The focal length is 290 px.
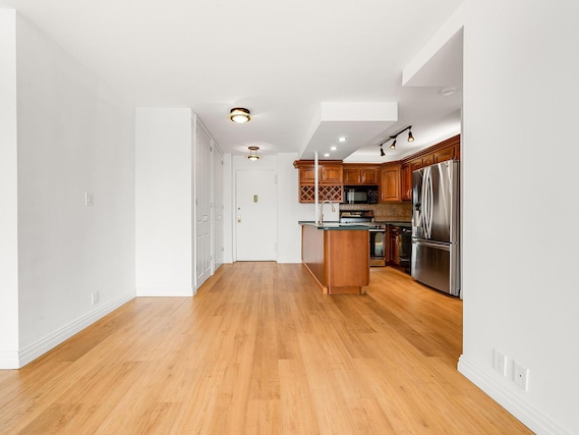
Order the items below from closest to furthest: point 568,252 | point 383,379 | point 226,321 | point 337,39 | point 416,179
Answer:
1. point 568,252
2. point 383,379
3. point 337,39
4. point 226,321
5. point 416,179

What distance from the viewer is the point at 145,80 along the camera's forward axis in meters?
2.96

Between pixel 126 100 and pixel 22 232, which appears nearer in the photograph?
pixel 22 232

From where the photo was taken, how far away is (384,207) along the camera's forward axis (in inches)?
275

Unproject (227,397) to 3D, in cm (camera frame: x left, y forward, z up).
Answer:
(35, 163, -101)

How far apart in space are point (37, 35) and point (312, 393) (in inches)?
124

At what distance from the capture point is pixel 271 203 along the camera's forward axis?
666cm

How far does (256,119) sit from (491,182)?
3.15m

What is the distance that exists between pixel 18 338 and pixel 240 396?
1.61 m

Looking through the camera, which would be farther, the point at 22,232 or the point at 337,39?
the point at 337,39

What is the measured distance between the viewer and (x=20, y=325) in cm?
194

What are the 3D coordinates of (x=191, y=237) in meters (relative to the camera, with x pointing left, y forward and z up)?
(1.27, 3.76, -0.26)

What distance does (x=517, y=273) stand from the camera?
5.02 ft

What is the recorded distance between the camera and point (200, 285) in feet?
14.1

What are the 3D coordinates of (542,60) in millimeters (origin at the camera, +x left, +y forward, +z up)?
(-1146, 1393, 711)

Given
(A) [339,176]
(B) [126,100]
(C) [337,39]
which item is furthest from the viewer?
(A) [339,176]

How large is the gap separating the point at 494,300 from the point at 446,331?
1.19 m

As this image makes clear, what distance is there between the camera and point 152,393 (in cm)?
165

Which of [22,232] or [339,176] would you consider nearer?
[22,232]

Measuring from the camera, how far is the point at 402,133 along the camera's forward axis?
518 cm

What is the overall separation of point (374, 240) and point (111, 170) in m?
4.95

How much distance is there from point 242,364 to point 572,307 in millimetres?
1773

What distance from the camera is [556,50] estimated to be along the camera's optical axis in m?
1.33
